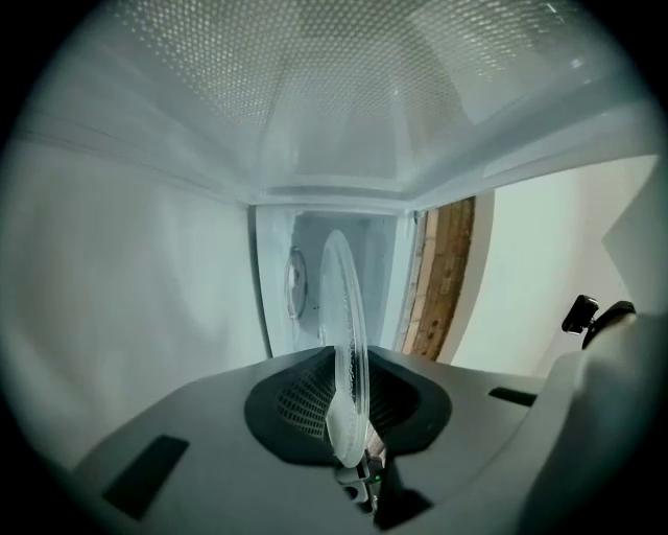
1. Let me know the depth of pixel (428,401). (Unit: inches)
1.7 inches
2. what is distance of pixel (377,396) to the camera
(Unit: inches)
3.0 inches
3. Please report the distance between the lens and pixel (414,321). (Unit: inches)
25.7 inches
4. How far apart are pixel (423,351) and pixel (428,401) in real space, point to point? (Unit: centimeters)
87.3 centimeters
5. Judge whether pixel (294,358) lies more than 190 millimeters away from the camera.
no
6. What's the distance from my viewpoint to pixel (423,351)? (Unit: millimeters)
704 millimeters
